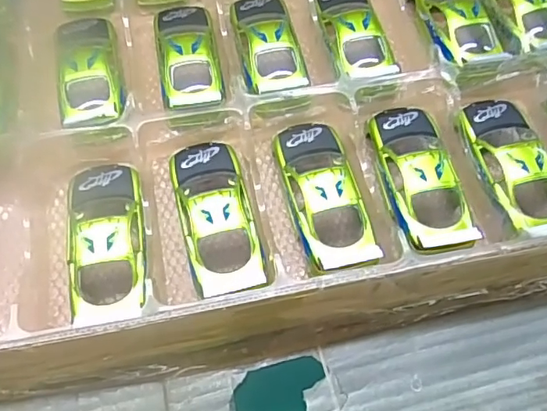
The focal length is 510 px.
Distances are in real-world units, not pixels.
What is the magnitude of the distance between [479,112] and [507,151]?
46 mm

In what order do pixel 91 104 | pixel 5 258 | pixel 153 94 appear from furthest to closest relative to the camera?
pixel 153 94 > pixel 91 104 > pixel 5 258

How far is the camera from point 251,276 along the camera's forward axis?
1.092 feet

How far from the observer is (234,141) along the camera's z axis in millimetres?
412

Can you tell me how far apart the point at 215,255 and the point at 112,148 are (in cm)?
12.7

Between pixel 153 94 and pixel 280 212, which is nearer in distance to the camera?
pixel 280 212

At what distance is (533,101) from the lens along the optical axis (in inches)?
16.51

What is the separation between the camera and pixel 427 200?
15.36 inches

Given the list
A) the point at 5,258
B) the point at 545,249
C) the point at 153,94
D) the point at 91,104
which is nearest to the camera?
the point at 545,249

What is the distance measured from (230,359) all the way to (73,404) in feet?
0.344

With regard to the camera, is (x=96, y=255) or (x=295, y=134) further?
(x=295, y=134)

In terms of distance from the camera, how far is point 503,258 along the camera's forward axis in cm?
32.9

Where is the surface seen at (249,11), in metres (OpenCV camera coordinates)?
(-0.021, -0.172, 0.454)

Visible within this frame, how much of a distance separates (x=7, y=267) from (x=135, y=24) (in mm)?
249

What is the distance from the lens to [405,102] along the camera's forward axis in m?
0.434

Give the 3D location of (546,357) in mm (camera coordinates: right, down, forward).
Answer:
(185, 103, 345)

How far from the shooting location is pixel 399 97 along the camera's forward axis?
43.7cm

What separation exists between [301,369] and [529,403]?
14.9 cm

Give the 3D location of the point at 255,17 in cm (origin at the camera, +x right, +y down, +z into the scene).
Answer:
(-1.6, -16.3, 44.4)

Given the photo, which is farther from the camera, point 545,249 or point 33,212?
point 33,212

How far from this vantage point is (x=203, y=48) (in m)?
0.418

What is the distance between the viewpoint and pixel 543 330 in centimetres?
35.3

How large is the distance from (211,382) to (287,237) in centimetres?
11.4
